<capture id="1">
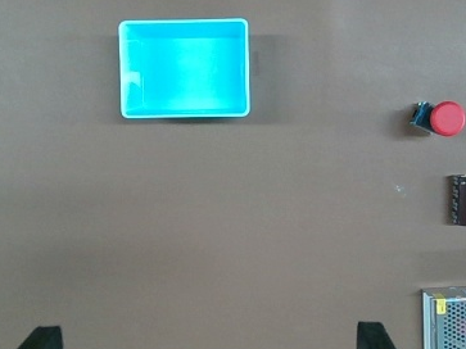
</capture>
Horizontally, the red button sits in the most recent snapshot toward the right.
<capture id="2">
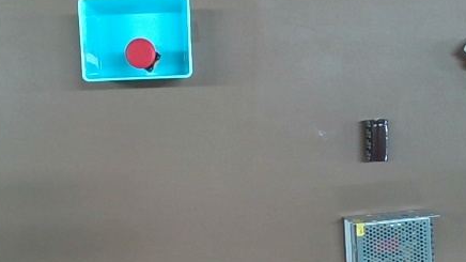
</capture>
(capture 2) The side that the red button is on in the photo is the left.
